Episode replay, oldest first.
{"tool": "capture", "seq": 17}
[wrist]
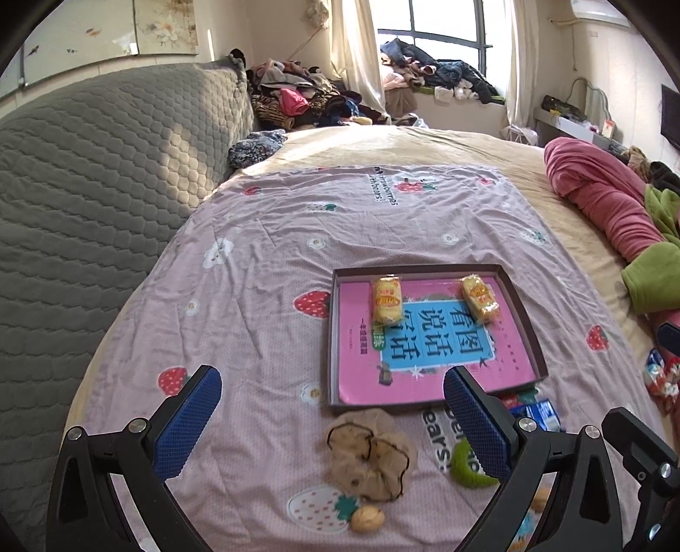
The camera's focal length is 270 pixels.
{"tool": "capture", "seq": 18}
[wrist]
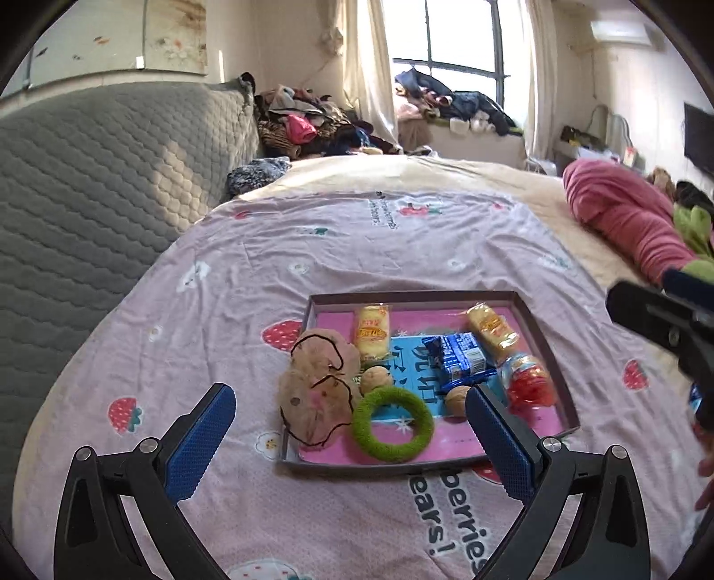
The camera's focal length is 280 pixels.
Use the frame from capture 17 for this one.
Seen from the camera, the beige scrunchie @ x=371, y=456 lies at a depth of 229 millimetres.
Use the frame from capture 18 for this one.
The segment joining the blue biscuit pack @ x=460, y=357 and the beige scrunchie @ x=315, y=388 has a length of 161 millimetres.
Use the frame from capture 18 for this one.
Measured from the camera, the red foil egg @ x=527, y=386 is 225 millimetres away.
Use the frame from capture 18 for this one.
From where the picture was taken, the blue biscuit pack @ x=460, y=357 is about 286 millimetres away.
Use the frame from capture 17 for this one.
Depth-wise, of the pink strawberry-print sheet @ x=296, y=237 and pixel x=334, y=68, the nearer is the pink strawberry-print sheet @ x=296, y=237.
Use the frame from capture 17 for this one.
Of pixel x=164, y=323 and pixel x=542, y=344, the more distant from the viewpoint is pixel x=164, y=323.
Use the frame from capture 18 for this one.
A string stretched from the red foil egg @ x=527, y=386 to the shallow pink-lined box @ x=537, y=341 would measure 108 millimetres.
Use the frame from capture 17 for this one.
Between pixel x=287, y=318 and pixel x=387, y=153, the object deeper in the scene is pixel x=387, y=153.
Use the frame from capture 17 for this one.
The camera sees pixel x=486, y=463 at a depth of 64 millimetres.
